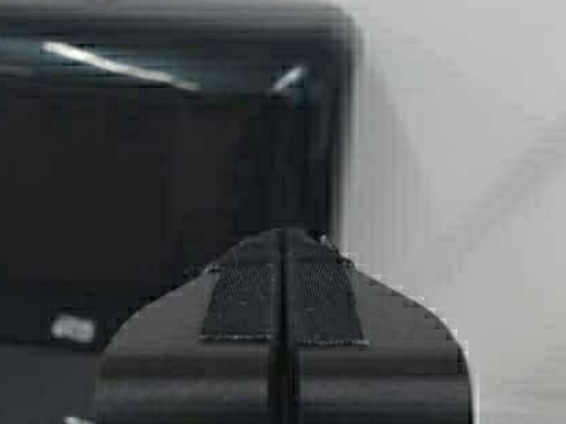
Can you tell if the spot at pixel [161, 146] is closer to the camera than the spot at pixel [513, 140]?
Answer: yes
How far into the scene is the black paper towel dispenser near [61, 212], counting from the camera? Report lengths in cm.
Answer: 53.5
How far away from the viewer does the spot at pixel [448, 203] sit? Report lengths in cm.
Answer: 70.9
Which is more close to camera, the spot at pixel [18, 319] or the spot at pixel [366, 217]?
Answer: spot at pixel [18, 319]
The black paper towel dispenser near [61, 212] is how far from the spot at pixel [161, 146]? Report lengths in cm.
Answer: 7.4
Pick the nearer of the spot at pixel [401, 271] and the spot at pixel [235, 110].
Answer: spot at pixel [235, 110]
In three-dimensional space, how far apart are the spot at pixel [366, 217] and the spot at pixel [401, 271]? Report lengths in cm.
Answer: 5.5
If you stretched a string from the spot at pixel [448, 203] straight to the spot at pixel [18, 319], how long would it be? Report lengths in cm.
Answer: 33.5
